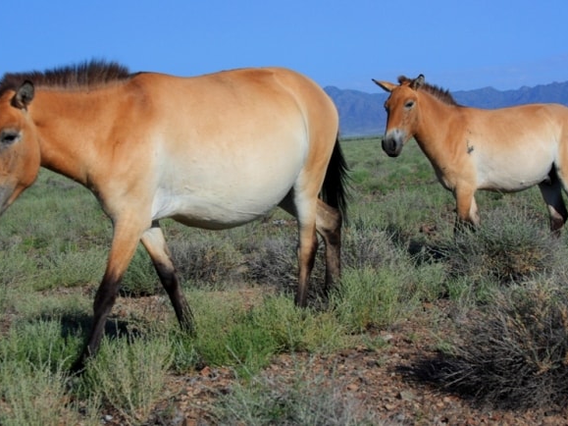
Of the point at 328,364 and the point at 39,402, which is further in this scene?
the point at 328,364

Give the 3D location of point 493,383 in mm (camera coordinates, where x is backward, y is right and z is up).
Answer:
(-4058, 1204, -978)

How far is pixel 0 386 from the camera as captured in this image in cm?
420

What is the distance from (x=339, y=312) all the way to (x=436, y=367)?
1198 millimetres

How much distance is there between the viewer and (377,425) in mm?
3296

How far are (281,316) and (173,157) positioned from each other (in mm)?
1408

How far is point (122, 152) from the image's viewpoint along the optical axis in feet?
15.3

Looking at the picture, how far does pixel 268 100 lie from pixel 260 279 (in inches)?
109

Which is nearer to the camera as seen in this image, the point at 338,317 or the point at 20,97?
the point at 20,97

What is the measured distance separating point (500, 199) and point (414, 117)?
5.99 meters

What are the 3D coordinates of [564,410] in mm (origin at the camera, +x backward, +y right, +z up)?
(-3962, 1565, -1104)

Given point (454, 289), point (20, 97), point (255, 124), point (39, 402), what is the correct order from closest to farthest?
point (39, 402) → point (20, 97) → point (255, 124) → point (454, 289)

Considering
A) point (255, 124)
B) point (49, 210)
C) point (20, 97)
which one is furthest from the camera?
point (49, 210)

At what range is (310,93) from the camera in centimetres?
624

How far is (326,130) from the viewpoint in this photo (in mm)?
6347

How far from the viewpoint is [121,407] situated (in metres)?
3.98

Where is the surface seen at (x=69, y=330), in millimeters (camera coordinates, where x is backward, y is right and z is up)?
(-5291, -1653, -902)

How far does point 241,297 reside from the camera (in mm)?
6653

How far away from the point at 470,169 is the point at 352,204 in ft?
19.7

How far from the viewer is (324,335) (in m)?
5.03

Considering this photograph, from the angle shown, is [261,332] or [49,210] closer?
[261,332]

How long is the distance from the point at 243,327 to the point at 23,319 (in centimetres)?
230

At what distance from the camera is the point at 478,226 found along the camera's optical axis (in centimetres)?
775
